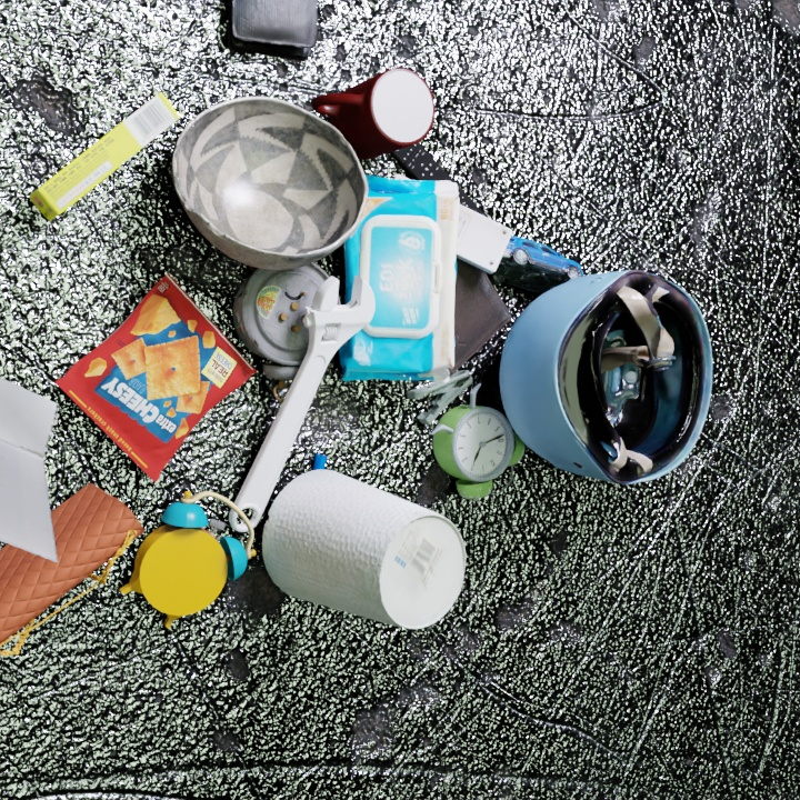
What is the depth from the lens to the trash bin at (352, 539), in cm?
96.4
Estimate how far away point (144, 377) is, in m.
0.92
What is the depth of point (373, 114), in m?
0.96
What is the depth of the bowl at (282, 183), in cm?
94.5
